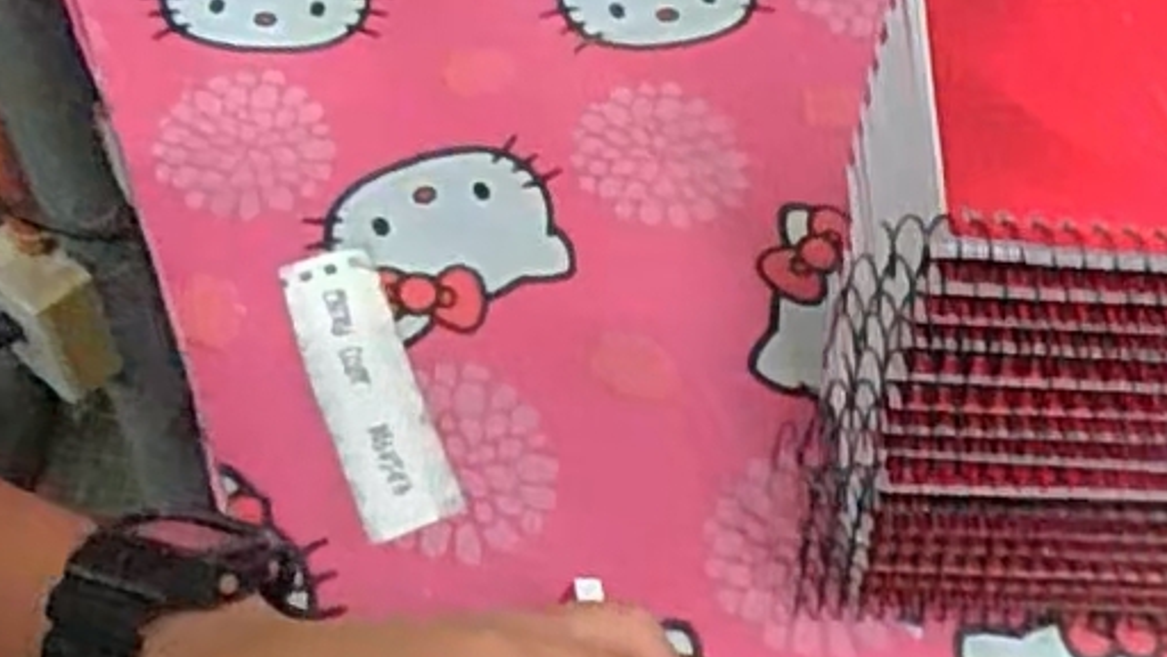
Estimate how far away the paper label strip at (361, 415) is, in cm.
45.8
